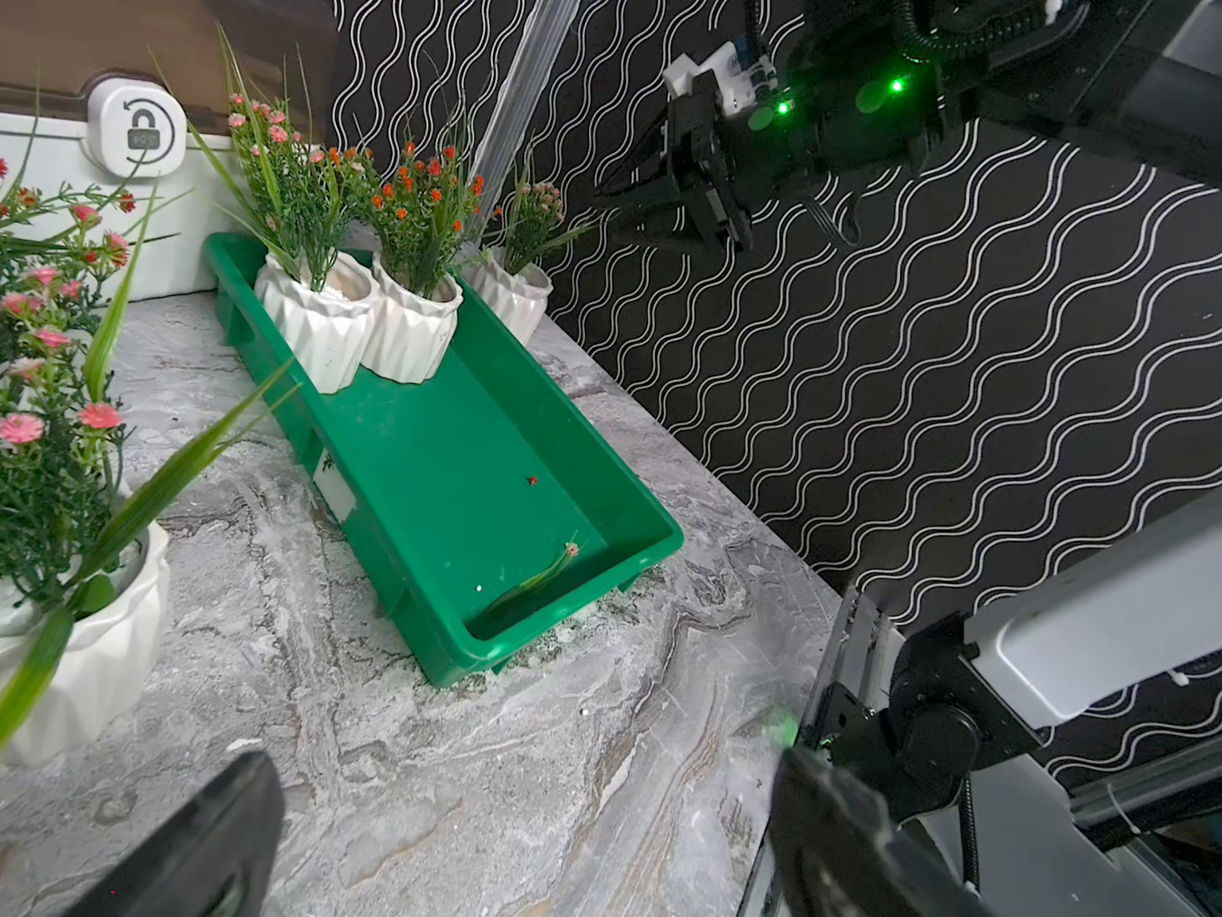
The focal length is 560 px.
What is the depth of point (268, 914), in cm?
23.1
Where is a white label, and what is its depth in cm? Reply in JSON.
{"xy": [327, 476], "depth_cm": 37.2}
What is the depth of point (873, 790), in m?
0.40
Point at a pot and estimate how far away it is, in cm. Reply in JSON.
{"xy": [111, 653], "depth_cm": 21.4}
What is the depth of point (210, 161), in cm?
35.9
